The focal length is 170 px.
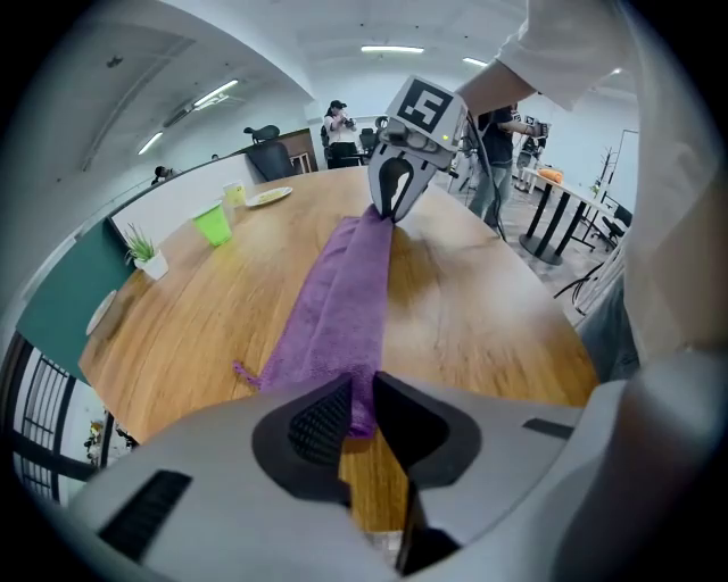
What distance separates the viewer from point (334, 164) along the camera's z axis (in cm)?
211.8

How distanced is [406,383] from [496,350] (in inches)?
3.37

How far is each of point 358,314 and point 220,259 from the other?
27.6 centimetres

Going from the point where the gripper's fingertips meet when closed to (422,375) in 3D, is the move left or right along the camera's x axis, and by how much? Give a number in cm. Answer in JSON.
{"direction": "right", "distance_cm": 3.4}

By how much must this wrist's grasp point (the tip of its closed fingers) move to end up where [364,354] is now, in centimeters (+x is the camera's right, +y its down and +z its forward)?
(-0.6, -0.6, 1.2)

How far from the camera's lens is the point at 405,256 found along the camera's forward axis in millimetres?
202

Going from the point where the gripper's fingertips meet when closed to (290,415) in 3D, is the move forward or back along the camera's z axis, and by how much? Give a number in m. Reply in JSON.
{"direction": "back", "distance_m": 0.055}

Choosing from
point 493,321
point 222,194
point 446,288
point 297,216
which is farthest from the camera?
point 222,194

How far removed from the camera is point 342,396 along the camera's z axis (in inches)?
3.45

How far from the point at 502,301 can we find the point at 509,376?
7.8cm

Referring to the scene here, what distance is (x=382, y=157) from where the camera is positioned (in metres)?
0.21

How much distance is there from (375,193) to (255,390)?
0.28 meters

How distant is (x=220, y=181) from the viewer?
714 mm

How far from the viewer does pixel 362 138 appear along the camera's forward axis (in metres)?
3.18

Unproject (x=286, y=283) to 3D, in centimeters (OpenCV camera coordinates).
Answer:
(-8.7, -0.7, 18.7)

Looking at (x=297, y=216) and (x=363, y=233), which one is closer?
(x=363, y=233)

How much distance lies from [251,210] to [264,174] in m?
1.03

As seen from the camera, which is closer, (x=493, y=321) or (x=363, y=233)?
(x=493, y=321)

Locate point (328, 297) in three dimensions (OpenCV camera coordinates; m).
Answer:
(-0.032, 0.007, 0.157)

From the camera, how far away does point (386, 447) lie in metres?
0.08

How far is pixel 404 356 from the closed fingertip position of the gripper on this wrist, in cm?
2.6

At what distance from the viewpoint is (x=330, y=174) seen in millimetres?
624

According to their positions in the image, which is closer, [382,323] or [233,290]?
[382,323]

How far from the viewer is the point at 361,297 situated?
0.15 meters

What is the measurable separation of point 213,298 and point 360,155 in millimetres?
2673

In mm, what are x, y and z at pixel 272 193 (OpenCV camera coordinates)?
(-289, -312, 474)

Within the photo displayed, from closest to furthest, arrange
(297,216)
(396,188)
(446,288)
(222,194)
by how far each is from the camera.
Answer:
(446,288) → (396,188) → (297,216) → (222,194)
